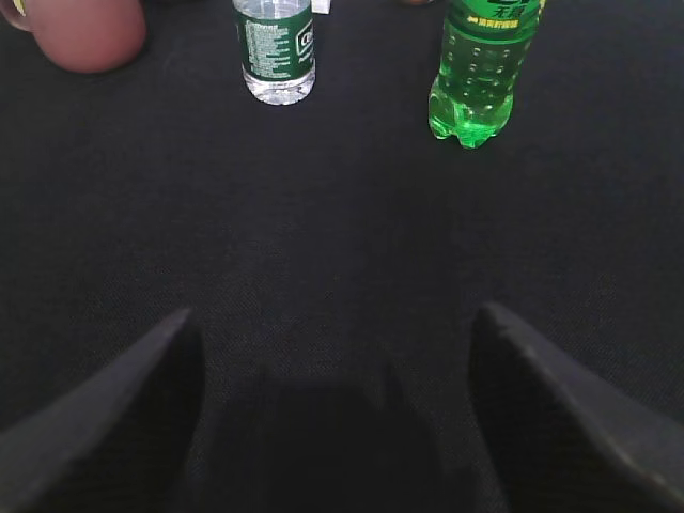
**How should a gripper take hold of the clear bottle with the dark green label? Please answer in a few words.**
Gently, around its sides, keeping it upright.

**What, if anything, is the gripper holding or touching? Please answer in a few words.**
No object appears to be held.

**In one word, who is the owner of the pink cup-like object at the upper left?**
Unknown

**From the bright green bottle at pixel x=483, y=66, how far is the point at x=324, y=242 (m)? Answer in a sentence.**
The point at x=324, y=242 lies at a distance from the bright green bottle at pixel x=483, y=66 of about 0.130 m.

